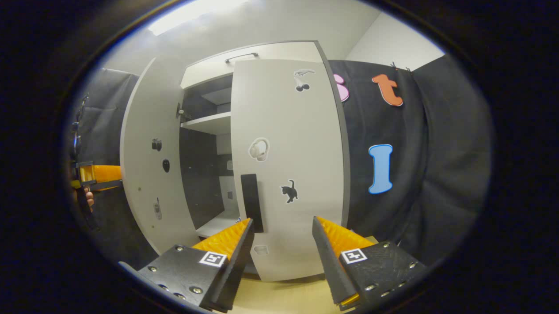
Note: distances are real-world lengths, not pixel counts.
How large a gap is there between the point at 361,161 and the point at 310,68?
2.011 feet

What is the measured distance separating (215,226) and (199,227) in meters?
0.069

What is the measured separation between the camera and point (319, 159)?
26.3cm

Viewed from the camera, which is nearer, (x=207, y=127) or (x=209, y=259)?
(x=209, y=259)

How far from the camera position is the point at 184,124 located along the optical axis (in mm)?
400

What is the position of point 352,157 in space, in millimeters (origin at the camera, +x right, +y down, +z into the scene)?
(393, -2, 694)

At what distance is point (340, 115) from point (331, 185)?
0.168 m

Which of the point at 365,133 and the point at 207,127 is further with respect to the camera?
the point at 365,133

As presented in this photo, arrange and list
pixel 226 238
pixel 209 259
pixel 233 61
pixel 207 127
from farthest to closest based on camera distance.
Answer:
pixel 207 127, pixel 233 61, pixel 226 238, pixel 209 259

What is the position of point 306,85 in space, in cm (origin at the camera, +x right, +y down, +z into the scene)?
(5.6, -17.4, 26.6)

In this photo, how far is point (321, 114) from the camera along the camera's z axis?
26.8cm

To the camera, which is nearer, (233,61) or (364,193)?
(233,61)

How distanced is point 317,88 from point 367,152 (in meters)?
0.577

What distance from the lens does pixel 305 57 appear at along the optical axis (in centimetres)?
33.5

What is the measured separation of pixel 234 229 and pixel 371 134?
0.800 m

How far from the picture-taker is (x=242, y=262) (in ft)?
0.264

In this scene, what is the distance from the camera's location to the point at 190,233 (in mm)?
337

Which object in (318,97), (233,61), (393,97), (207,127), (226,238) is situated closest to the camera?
(226,238)

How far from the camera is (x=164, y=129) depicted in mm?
311

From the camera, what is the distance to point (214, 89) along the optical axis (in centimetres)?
45.3

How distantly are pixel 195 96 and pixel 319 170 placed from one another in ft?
1.847

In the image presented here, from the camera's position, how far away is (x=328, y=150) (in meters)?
0.265

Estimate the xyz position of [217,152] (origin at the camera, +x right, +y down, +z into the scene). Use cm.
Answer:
(-30.0, -2.8, 64.2)
